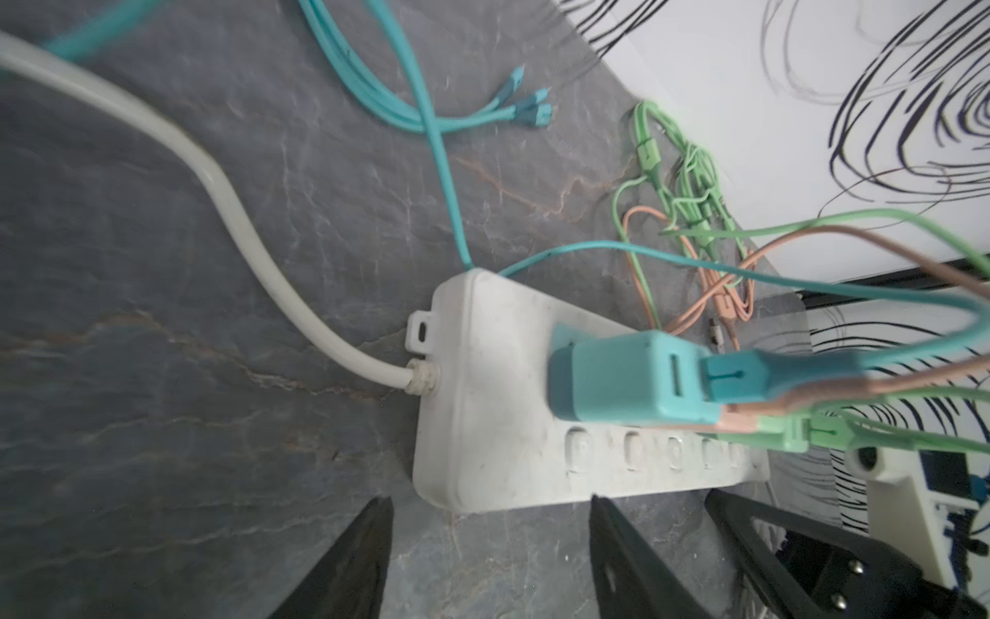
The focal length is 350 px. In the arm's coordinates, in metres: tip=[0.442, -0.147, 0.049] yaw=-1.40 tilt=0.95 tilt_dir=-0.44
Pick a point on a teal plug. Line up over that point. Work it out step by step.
Teal plug: pixel (627, 375)
Where the gripper would land: (459, 497)
Offset right in the image ~ 0.036 m
Offset up in the image ~ 0.033 m
Image right, in the arm's axes = (cos(yaw), sin(yaw)) = (cos(-1.40), sin(-1.40)) = (0.170, -0.985)
Image up, in the arm's axes = (-sin(yaw), cos(yaw)) = (0.985, 0.170)
Move = offset right * image right + offset up * image up = 0.036 * (0.170, -0.985) + 0.033 * (0.985, 0.170) = (0.039, -0.030) m
Goal = tip + move = (0.442, -0.147) + (0.039, -0.030) = (0.481, -0.177) m
Length of the move = sqrt(0.039**2 + (-0.030)**2) = 0.049 m
Already lined up (within 0.02 m)? 0.049 >= 0.02, so no
